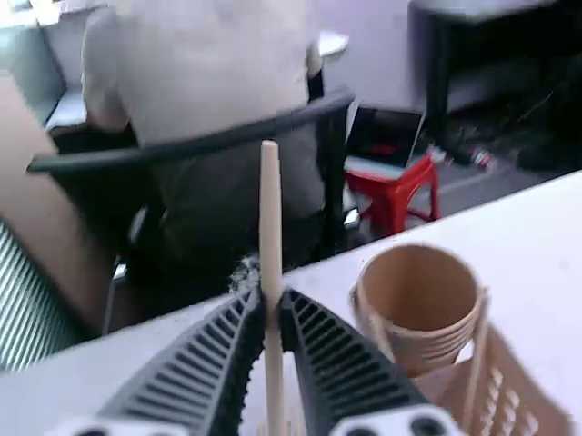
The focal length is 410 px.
Which is closest to the camera between pixel 504,174 and pixel 343,92?
That's pixel 343,92.
Which of pixel 429,213 or pixel 513,234 is the shorter distance from the camera?
Pixel 513,234.
what is distance between pixel 513,234 and pixel 424,71
Estimated: 2.09 m.
Distance between pixel 562,143 and pixel 504,174 please
About 0.31 m apart.
